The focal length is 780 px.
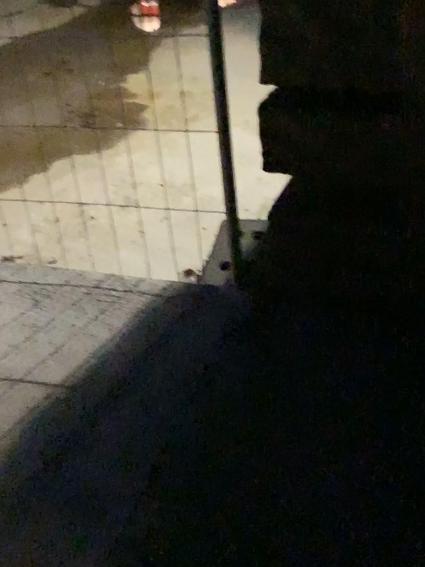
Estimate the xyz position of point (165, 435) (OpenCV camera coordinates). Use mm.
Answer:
(-116, 372, 1967)

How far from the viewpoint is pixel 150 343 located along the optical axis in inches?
89.1

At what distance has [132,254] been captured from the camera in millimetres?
3217

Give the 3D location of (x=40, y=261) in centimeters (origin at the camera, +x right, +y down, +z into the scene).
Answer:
(-69, -9, 310)

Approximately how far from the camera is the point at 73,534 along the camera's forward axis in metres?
1.75

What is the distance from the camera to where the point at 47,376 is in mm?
2191

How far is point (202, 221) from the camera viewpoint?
347cm

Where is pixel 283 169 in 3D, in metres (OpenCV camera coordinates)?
(0.20, -0.32, 2.20)

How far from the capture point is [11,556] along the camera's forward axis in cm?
172

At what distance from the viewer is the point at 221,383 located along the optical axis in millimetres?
2100

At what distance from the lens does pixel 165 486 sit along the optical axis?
1832 mm

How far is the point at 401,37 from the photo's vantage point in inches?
71.2
